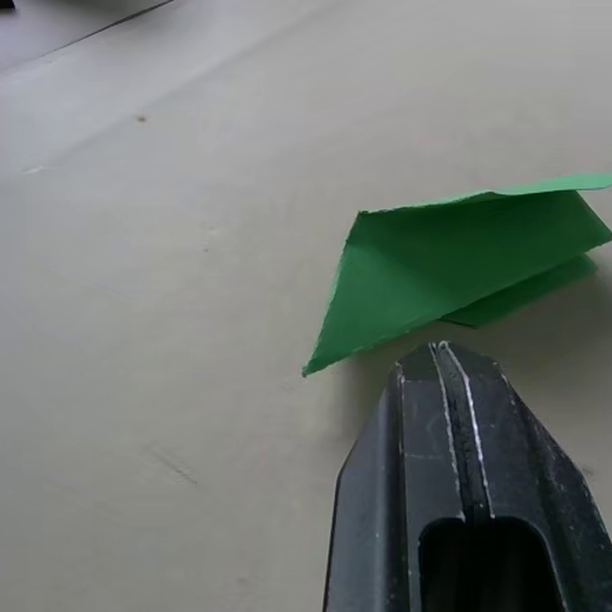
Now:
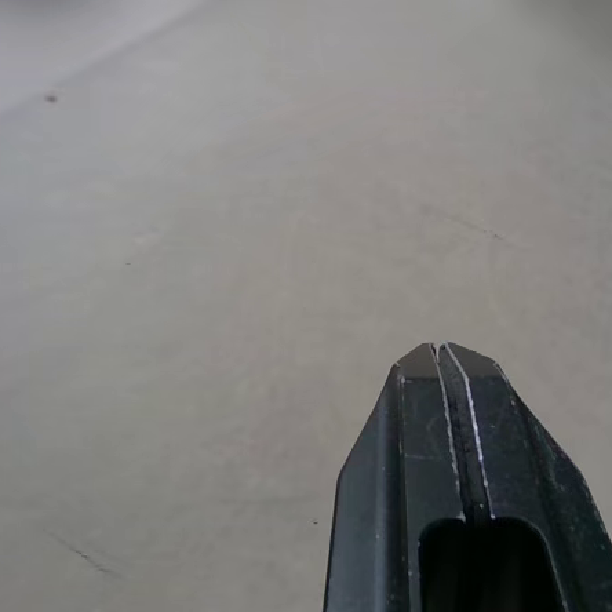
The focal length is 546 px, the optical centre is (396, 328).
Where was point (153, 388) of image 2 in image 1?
[229, 349]
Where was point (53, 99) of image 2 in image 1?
[143, 120]
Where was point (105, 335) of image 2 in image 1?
[189, 307]
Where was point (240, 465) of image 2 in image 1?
[301, 412]
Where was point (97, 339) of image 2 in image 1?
[183, 310]
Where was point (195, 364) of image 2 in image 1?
[263, 332]
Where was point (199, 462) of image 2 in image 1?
[267, 408]
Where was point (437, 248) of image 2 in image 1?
hidden
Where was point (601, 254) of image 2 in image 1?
out of view
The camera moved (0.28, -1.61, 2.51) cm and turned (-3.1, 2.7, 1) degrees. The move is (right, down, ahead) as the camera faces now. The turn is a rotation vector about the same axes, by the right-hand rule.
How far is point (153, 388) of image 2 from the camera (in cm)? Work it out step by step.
Same point in image 1: (229, 349)
Lens distortion: small
Without the rotation = (229, 349) rotated by (3.1, -2.7, -1) degrees = (201, 323)
Disparity in y = 323 − 388 = -65 px
Pixels from centre = 323 − 328 = -5 px
Depth = (focal length × move down − pixels from centre × move ahead) / disparity = (546 × (-1.61) − (-5) × 2.51) / (-65) = (-879.06 − (-12.55)) / (-65) = -866.51 / (-65) = 13.3 cm
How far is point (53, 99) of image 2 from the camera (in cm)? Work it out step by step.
Same point in image 1: (143, 120)
Lens distortion: too large to triangulate
Depth by eye ≈ 18.7 cm
